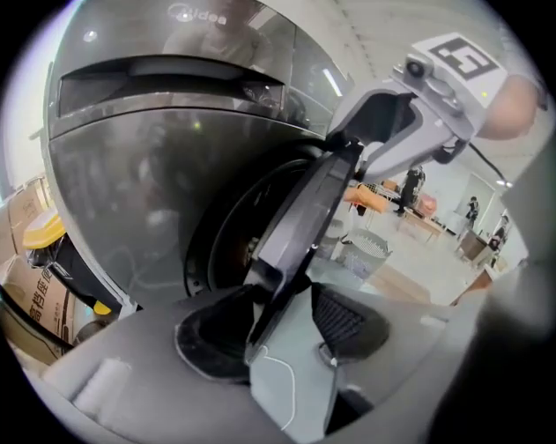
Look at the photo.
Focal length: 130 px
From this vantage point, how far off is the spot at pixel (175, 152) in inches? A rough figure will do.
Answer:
3
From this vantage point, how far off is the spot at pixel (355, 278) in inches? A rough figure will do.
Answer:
34
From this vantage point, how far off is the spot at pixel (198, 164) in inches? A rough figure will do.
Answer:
4
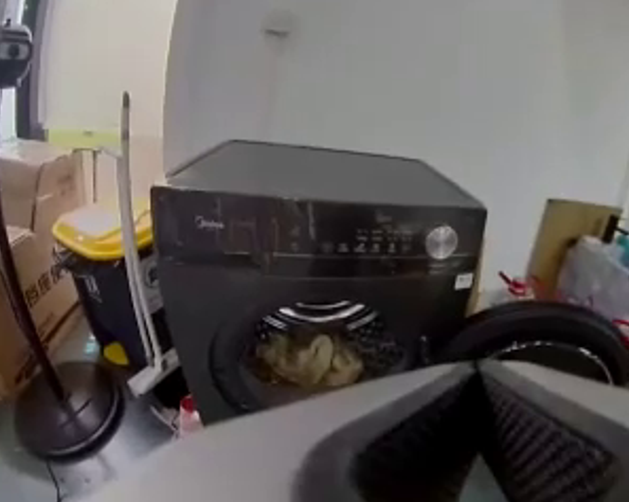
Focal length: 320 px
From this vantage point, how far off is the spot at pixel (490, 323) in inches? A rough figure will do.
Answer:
21
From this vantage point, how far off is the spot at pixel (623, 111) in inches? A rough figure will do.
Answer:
39
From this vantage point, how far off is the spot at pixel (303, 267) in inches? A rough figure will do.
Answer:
22
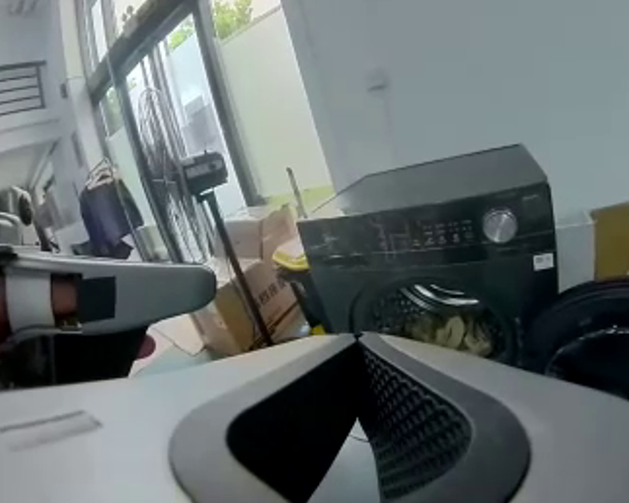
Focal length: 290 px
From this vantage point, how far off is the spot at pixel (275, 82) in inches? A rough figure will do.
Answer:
69
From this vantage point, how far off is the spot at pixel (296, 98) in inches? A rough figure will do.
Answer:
67
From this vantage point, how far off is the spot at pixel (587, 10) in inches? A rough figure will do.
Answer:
22
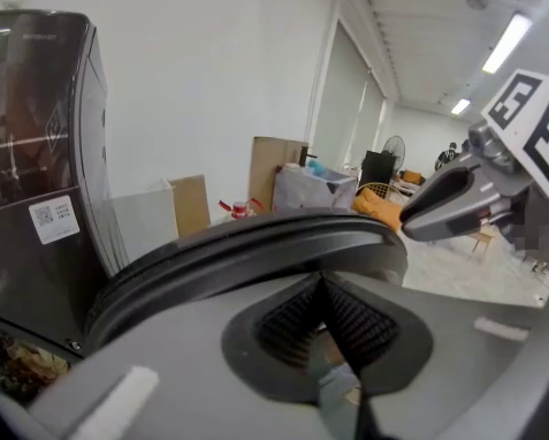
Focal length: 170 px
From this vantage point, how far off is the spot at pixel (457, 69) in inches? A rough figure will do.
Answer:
42
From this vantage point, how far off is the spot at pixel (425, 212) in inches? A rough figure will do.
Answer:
5
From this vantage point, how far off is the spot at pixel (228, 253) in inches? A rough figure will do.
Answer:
4
